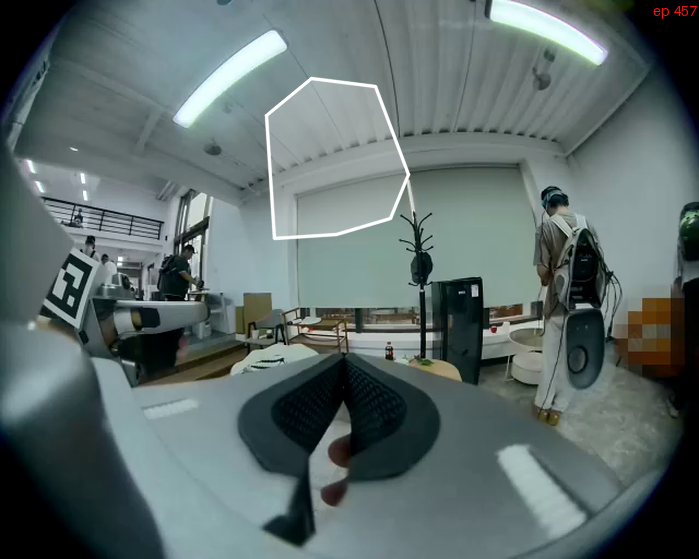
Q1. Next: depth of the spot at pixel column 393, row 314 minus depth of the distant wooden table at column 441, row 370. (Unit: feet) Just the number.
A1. 3.6

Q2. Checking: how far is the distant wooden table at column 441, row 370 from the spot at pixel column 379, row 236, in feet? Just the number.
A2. 5.1

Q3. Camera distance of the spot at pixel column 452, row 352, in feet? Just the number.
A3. 3.9

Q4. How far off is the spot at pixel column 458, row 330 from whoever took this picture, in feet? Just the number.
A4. 3.9

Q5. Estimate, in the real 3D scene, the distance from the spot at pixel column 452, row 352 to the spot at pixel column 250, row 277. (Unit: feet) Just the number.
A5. 9.2

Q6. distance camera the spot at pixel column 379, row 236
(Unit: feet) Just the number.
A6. 6.6

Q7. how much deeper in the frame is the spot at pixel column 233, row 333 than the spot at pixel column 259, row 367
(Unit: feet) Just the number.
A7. 3.8

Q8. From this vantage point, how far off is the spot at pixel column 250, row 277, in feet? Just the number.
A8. 7.9

